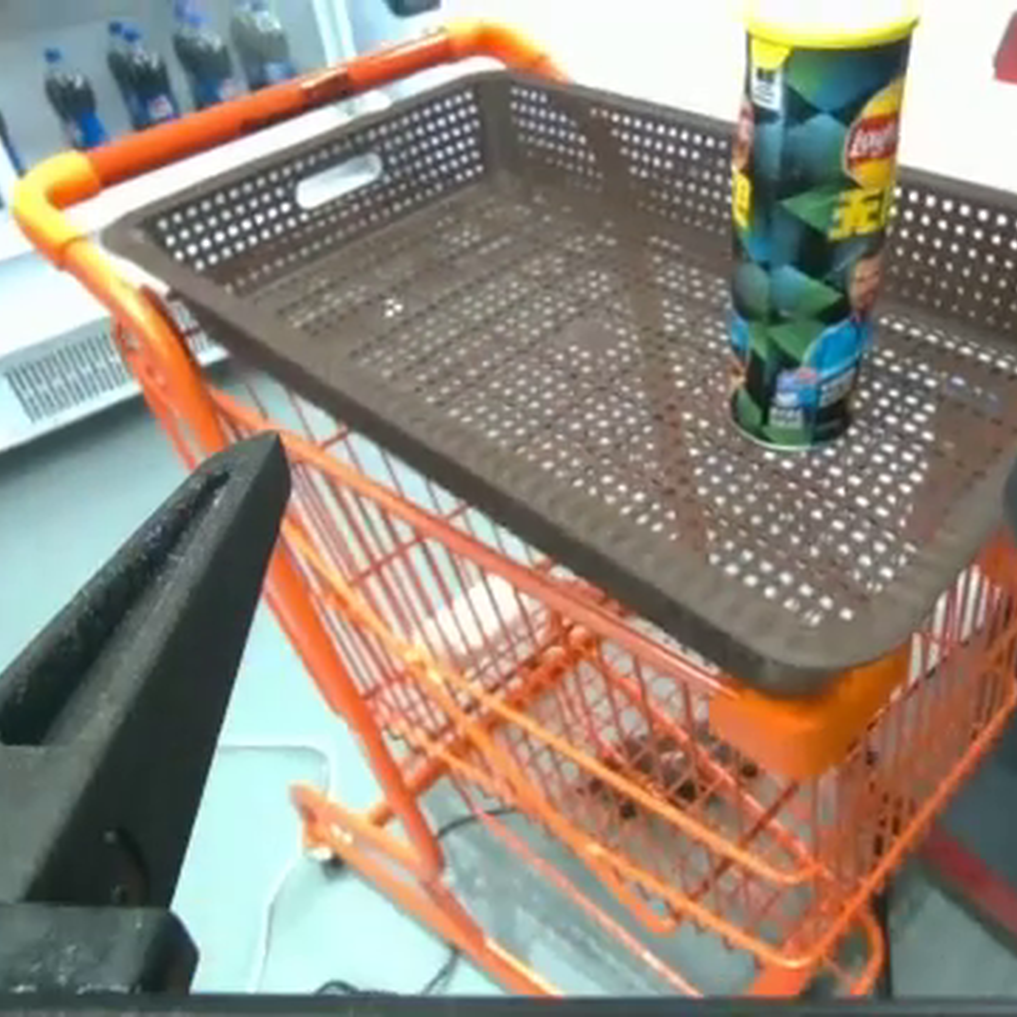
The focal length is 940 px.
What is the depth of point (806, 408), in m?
0.486
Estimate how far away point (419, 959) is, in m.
1.123
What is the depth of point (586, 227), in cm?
69.2
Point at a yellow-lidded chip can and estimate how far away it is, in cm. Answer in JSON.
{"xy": [815, 151], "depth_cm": 39.1}
